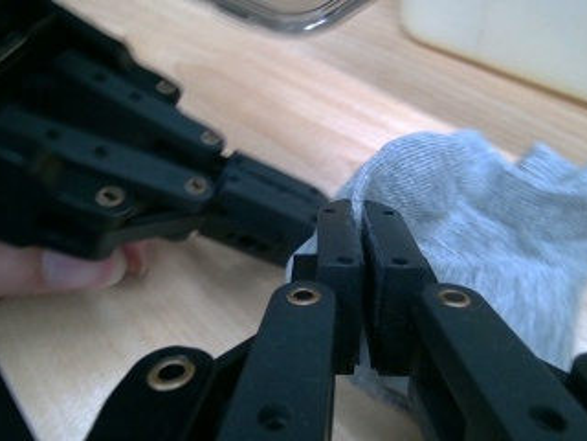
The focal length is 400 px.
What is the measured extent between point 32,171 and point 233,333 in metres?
0.07

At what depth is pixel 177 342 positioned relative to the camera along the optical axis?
13.2cm

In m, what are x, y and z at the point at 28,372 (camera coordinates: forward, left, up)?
(0.135, 0.086, -0.049)

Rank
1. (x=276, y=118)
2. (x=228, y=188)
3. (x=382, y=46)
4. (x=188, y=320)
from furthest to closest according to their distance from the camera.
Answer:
(x=382, y=46)
(x=276, y=118)
(x=188, y=320)
(x=228, y=188)

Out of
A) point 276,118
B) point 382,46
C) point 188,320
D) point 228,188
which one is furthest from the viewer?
point 382,46

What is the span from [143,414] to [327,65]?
19.2cm

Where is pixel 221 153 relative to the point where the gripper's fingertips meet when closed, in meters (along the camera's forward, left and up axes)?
(0.011, 0.039, 0.027)

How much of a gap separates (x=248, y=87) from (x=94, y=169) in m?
0.13

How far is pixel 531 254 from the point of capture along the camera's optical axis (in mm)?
98

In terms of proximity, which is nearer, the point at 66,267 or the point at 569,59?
the point at 66,267

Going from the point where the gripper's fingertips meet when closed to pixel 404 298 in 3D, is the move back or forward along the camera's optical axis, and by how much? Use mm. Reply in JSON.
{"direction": "back", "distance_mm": 40}

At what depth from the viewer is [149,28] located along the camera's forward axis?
10.21 inches

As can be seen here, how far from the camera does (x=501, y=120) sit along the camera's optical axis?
16.5cm

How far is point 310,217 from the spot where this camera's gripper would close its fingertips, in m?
0.01

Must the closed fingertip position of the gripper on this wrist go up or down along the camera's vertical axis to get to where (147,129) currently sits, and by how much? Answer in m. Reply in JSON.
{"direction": "up", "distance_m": 0.032}

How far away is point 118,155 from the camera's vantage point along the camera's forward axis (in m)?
0.10

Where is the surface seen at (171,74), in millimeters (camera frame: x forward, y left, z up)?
(224, 67, 80)

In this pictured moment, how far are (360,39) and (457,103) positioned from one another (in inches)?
2.85

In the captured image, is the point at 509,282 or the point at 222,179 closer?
the point at 509,282

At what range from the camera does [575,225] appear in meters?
0.10

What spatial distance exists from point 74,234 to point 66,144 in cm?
2.1

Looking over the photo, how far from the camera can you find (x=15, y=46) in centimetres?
10.2

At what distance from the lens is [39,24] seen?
0.11 meters

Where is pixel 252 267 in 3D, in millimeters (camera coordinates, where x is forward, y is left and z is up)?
(144, 14, -17)

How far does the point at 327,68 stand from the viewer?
0.674ft

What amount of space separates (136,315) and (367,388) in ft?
0.27
